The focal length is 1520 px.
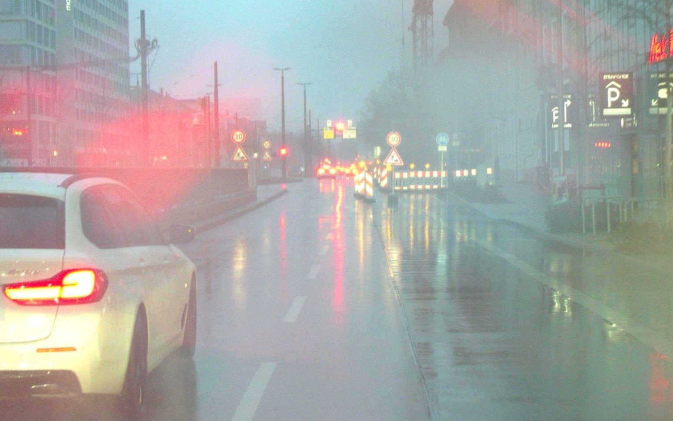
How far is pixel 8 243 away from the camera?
7.30 metres

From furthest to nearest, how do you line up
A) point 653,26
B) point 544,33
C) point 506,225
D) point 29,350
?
point 544,33
point 506,225
point 653,26
point 29,350

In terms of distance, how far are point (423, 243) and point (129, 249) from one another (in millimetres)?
70711

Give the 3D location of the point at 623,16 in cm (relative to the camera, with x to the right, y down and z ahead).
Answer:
(497, -333, 2619)

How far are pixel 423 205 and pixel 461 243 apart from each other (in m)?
5.15

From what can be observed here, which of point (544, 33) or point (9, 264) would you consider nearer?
point (9, 264)

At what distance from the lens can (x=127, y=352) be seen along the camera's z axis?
7.39 metres

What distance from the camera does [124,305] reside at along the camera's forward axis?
7.34 metres

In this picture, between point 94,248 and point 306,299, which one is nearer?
point 94,248

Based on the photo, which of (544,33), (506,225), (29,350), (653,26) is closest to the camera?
(29,350)

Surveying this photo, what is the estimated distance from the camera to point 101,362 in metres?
7.31

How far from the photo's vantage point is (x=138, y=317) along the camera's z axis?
8.40 meters

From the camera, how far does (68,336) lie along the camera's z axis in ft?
24.0

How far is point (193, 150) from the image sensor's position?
6358 centimetres

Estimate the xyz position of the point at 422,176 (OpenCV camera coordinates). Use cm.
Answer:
(443, -172, 7790)

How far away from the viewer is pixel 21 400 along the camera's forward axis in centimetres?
723

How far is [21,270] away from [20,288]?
0.09m

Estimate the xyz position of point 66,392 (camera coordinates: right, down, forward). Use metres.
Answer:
(-1.30, 0.87, 7.29)

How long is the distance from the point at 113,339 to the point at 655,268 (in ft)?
59.2

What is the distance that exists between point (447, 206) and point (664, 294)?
168 ft

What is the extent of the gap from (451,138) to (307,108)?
11.4m

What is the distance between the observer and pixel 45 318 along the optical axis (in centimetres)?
729
